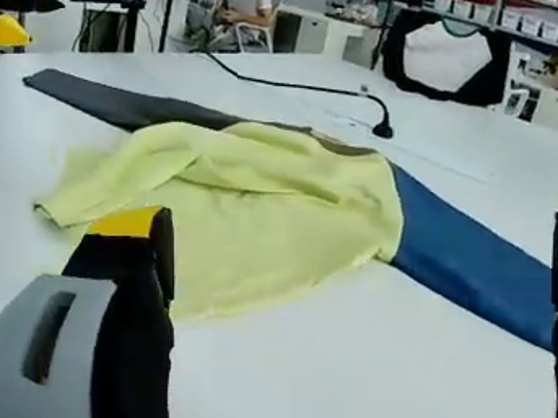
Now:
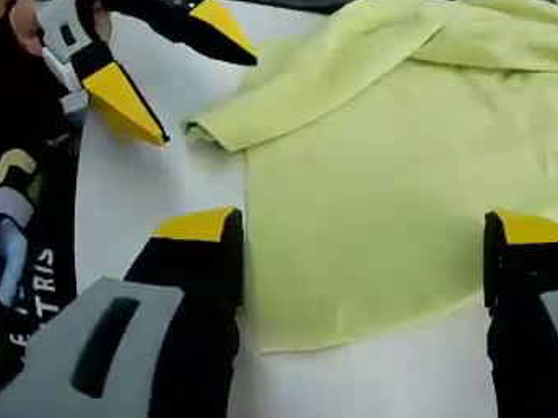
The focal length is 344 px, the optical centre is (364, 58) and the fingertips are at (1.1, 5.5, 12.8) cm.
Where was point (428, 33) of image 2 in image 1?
[189, 160]
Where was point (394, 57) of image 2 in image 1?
[163, 176]
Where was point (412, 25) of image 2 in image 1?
[182, 150]
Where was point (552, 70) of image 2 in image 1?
[277, 192]
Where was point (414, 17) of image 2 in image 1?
[183, 145]
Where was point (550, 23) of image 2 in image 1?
[296, 152]
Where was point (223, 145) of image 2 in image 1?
[56, 222]
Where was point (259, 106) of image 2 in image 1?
[76, 198]
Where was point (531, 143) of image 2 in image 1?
[244, 242]
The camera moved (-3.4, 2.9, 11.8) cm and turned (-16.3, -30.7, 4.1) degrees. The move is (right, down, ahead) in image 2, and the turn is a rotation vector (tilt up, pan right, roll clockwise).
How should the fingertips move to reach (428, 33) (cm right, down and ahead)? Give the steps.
Match in image 1: (189, 160)
Lens distortion: too large to triangulate
Estimated depth ≈ 24.8 cm
Right of the camera = (x - centre x) × depth / focal length = (428 - 364) × 24.8 / 344 = 4.6 cm
Down from the camera = (y - centre y) × depth / focal length = (33 - 58) × 24.8 / 344 = -1.8 cm
From the fingertips = (right, down, depth) - fingertips = (4.6, -1.8, 24.8) - (1.1, 5.5, 12.8) = (3.5, -7.3, 12.0) cm
Between the fingers? no
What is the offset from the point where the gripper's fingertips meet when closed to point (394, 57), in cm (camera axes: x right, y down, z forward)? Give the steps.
Match in image 1: (163, 176)
Lens distortion: too large to triangulate
Estimated depth ≈ 23.4 cm
Right of the camera = (x - centre x) × depth / focal length = (394 - 364) × 23.4 / 344 = 2.0 cm
Down from the camera = (y - centre y) × depth / focal length = (57 - 58) × 23.4 / 344 = -0.1 cm
From the fingertips = (right, down, depth) - fingertips = (2.0, -0.1, 23.4) - (1.1, 5.5, 12.8) = (0.9, -5.6, 10.6) cm
Between the fingers? no
